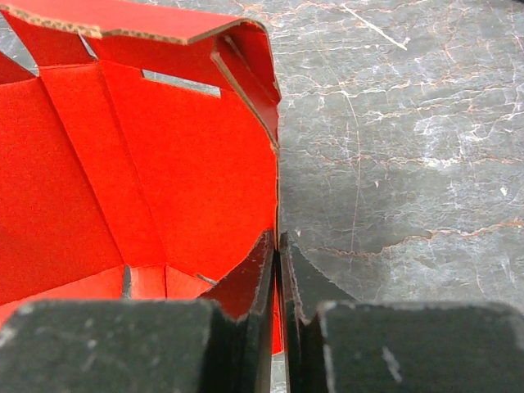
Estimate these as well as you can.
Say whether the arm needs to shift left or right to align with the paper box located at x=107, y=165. Left.
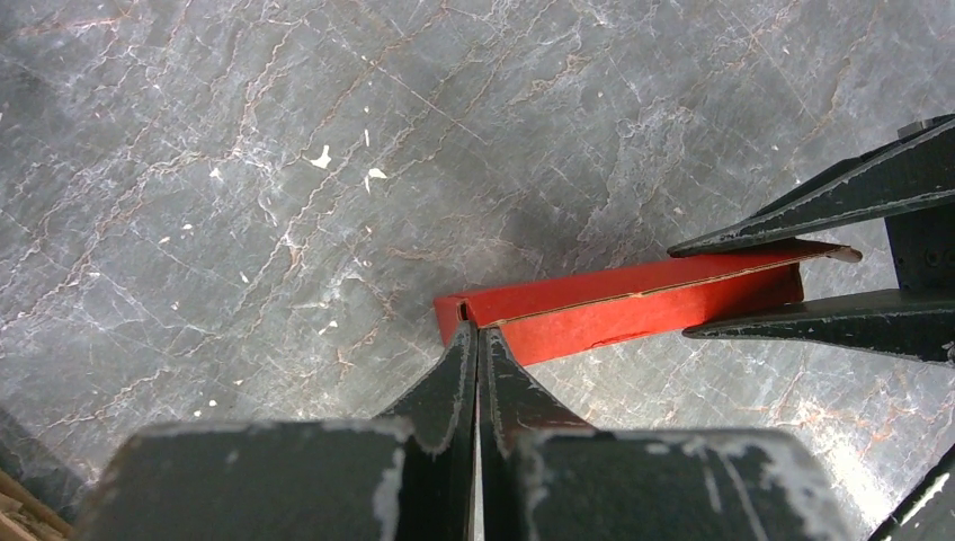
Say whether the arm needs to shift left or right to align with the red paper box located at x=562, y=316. Right.
